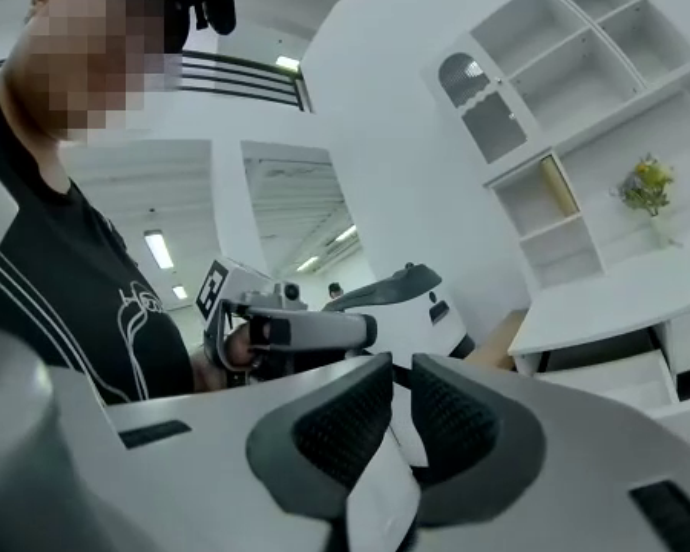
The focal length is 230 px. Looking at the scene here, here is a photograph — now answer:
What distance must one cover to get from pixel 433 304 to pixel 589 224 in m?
0.713

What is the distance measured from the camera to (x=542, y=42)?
48.2 centimetres

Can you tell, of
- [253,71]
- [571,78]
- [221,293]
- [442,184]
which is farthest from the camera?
[253,71]

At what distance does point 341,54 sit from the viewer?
1562 millimetres

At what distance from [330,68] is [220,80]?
1.090 m

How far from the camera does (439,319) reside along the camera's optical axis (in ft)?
3.251

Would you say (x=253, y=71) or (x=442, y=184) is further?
(x=253, y=71)

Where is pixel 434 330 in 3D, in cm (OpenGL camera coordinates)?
(38.2, -24.8, -96.0)

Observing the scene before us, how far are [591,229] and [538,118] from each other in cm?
60.0

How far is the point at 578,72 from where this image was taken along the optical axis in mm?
430

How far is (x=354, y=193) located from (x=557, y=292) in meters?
1.586

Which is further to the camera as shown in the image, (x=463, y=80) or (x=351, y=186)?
(x=351, y=186)

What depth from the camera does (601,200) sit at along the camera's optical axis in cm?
56.1

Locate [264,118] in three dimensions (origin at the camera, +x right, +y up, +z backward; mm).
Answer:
(-765, 1331, -1746)

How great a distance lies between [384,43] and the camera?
1.170m

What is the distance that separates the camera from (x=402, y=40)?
1046mm

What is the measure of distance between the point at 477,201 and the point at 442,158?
0.336 m

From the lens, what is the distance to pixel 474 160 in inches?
30.45

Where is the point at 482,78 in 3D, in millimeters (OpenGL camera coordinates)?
(535, 806, -625)

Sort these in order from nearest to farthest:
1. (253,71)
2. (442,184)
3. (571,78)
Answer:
(571,78)
(442,184)
(253,71)

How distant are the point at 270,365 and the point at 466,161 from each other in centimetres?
126.4

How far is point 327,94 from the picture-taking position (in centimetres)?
185.1

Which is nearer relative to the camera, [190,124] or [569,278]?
[569,278]
